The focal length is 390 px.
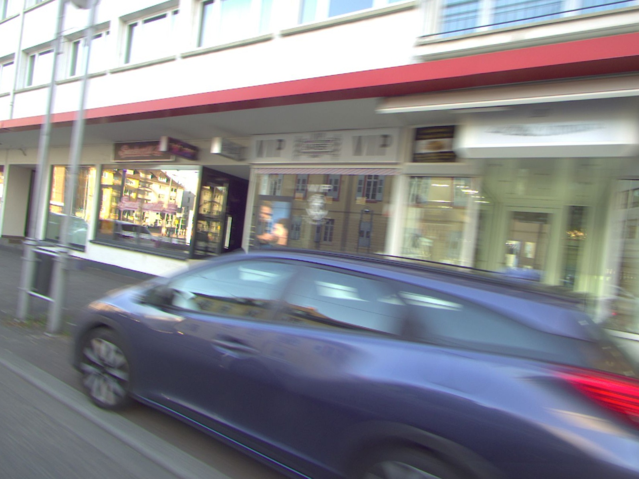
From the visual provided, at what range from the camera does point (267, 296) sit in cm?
413

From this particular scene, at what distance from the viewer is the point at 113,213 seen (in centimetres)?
1059

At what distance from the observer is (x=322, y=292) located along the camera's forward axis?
8.92 feet

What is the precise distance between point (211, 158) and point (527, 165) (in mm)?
6300

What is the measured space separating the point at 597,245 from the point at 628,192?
214cm

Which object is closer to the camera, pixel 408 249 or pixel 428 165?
pixel 428 165

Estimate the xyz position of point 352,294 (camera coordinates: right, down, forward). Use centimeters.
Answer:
(27, 43, 319)

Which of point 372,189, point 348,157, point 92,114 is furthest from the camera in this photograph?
point 372,189

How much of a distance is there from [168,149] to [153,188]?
77.0 inches

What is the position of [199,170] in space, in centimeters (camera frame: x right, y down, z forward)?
(-272, -150, 900)

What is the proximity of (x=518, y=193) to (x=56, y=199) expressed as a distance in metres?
13.4

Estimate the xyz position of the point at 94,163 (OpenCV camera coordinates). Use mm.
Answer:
(-6359, -2049, 11251)

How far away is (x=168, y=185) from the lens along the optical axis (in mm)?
11877

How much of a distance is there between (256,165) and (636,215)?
6.15 metres

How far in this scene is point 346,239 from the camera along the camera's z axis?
1408 centimetres

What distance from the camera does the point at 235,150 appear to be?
8123 mm

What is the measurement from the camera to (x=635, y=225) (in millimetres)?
4825

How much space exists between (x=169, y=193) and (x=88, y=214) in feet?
11.6

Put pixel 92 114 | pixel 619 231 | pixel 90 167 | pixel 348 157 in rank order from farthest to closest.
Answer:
pixel 90 167 → pixel 92 114 → pixel 348 157 → pixel 619 231

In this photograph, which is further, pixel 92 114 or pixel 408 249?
pixel 92 114

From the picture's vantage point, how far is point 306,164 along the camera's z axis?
287 inches

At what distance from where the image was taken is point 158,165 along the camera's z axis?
9820 millimetres

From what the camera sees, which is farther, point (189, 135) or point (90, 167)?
point (90, 167)
